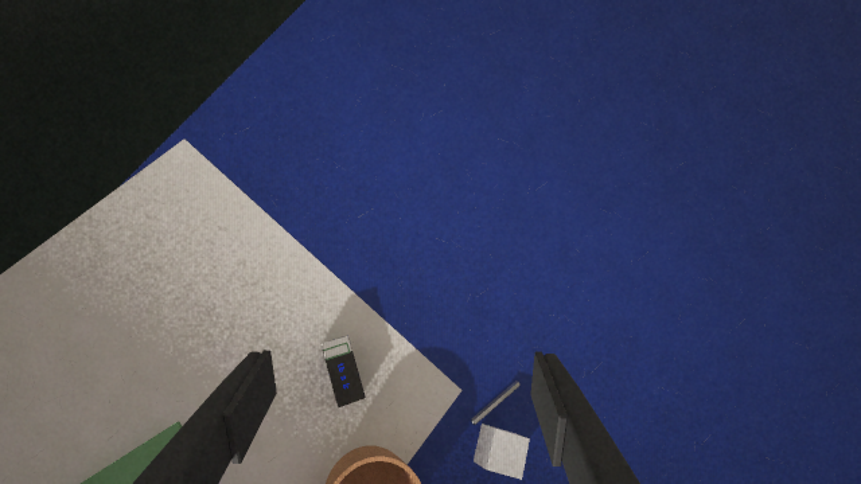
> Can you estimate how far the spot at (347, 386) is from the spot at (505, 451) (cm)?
16.7
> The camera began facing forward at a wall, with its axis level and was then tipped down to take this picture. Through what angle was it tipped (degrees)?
69
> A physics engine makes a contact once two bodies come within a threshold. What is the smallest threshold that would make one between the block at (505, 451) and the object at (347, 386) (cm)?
13.2
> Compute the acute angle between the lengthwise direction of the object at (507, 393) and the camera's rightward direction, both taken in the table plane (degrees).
36
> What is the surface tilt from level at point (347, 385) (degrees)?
0
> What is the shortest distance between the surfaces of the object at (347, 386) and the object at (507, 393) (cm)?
11.8
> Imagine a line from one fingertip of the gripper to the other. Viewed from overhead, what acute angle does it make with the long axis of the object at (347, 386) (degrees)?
71
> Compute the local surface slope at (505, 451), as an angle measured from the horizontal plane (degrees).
0
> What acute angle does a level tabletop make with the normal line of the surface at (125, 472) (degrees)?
90
